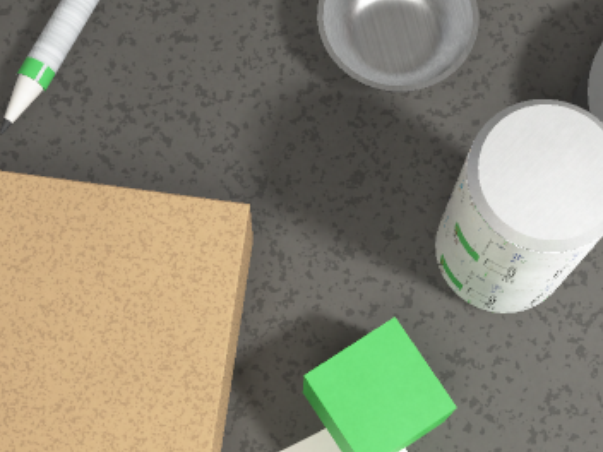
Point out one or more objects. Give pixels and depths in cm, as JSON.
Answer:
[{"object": "marker", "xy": [62, 28], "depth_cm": 64.6}, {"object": "block", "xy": [377, 396], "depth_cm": 56.2}, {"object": "box", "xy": [33, 368], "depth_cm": 55.0}]

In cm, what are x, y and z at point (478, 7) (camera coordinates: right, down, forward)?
(9.3, -11.4, 67.0)

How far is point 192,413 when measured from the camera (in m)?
0.546

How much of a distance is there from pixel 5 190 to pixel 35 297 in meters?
0.051

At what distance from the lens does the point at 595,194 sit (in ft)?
1.683

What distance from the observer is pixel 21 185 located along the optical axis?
1.882 ft

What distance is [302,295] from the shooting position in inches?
24.61

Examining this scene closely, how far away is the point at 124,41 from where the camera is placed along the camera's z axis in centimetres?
66.2

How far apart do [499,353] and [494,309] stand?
0.023 metres

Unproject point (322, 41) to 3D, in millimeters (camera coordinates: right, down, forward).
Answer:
(11, -91, 634)

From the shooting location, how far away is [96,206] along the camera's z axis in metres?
0.571

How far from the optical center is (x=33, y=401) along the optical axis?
0.546 m

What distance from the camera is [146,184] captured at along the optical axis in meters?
0.640
